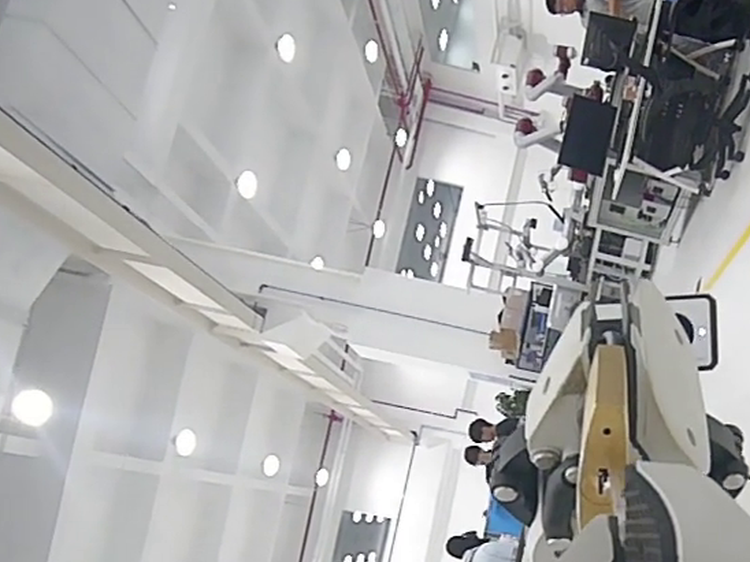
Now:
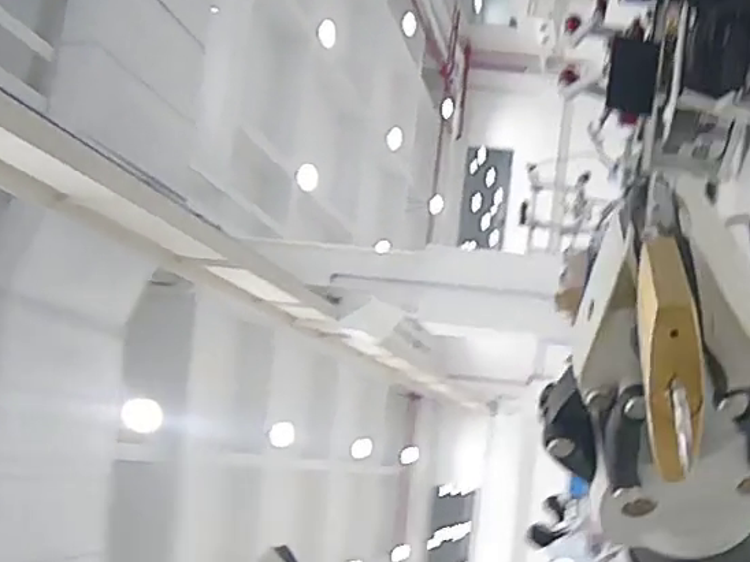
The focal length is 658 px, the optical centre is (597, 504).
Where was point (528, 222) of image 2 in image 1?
[471, 258]
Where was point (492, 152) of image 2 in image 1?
[441, 186]
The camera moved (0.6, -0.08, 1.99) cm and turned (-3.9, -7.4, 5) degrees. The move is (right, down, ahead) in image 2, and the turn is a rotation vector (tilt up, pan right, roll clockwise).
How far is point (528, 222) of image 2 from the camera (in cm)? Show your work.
In image 1: (471, 258)
Lens distortion: small
Without the rotation = (471, 258) rotated by (3.9, 7.4, -5) degrees = (532, 219)
Disparity in x = 532 - 528 = 4 px, too small to triangulate
Estimated depth: about 651.5 cm
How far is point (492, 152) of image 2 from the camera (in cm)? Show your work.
In image 1: (441, 186)
Lens distortion: small
Without the rotation = (441, 186) rotated by (3.9, 7.4, -5) degrees = (496, 149)
Disparity in x = 496 - 492 = 4 px, too small to triangulate
Estimated depth: about 697.9 cm
